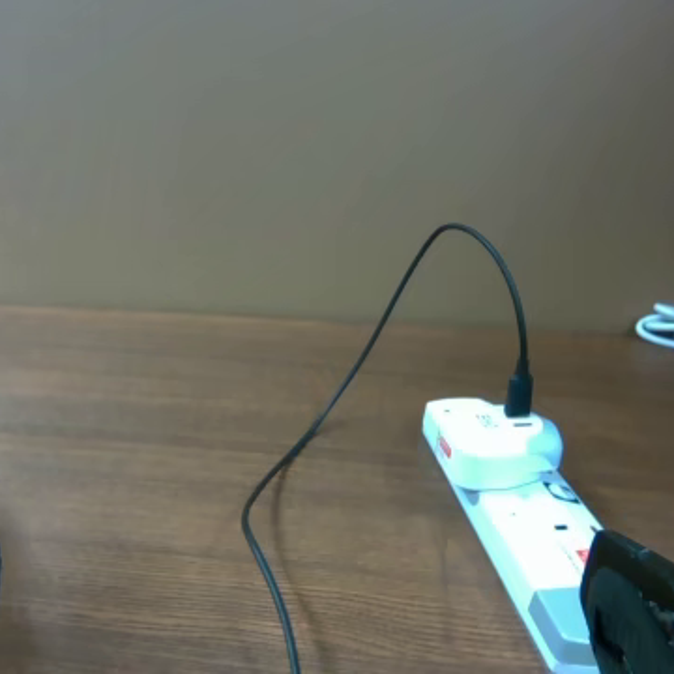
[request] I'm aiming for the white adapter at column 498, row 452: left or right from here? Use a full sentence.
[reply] With respect to the fingers, the white adapter at column 498, row 452 is located on the right.
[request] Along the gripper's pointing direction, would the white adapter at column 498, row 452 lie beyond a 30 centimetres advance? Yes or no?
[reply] No.
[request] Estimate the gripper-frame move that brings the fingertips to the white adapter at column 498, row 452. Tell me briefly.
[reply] You'd move 11.7 centimetres right, 13.4 centimetres down and 21.8 centimetres forward.
